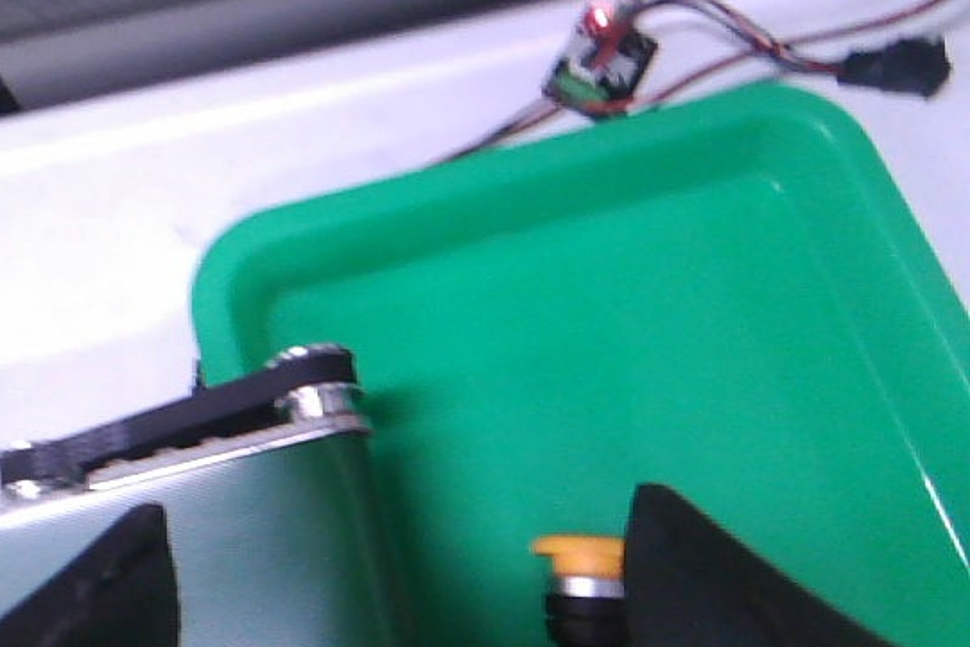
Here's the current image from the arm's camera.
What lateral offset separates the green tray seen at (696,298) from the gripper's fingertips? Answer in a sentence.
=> For the fingers to line up with the green tray seen at (696,298), the hand should shift 112 millimetres right.
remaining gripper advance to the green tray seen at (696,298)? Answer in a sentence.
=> The approach depth from the fingertips to the green tray seen at (696,298) is about 224 millimetres.
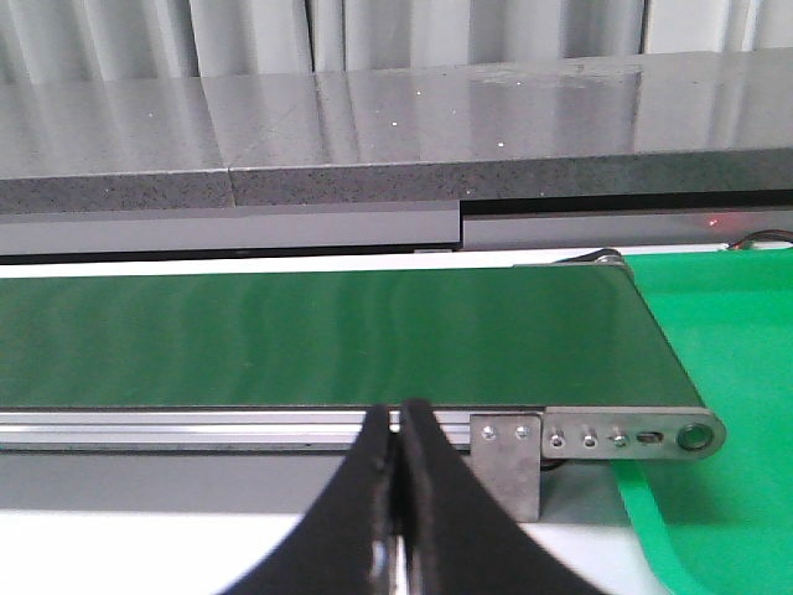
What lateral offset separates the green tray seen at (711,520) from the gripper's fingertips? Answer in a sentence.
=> For the fingers to line up with the green tray seen at (711,520), the hand should shift 155 millimetres right.
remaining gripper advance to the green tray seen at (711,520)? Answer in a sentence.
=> The approach depth from the fingertips to the green tray seen at (711,520) is about 149 millimetres.
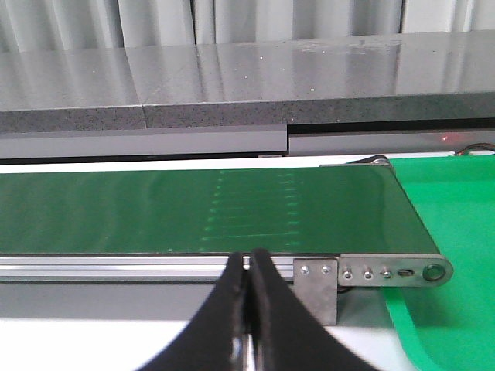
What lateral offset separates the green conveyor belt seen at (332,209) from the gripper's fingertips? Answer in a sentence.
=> For the fingers to line up with the green conveyor belt seen at (332,209), the hand should shift 75 millimetres right.
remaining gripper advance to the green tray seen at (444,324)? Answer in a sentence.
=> The approach depth from the fingertips to the green tray seen at (444,324) is about 149 millimetres.
